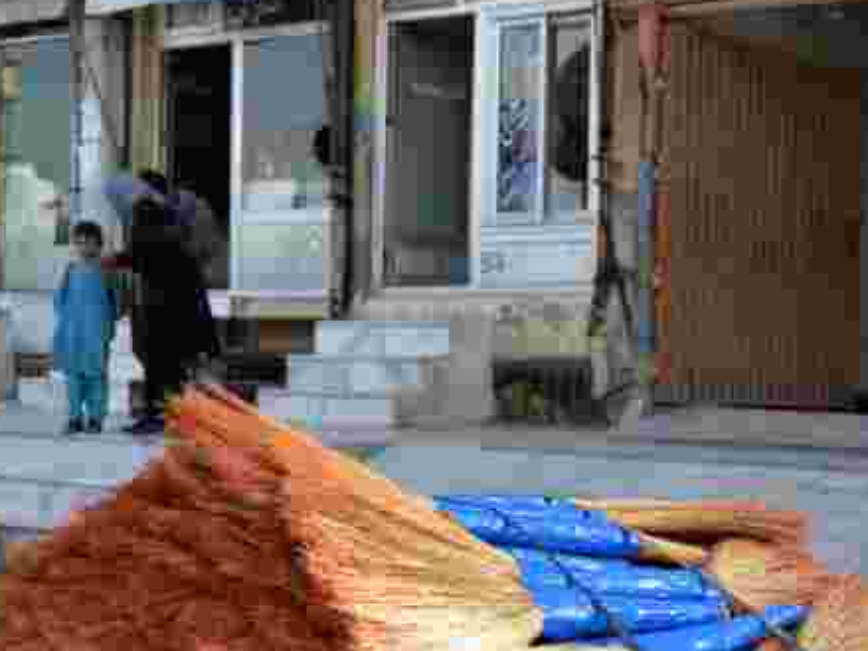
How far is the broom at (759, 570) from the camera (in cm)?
299.0
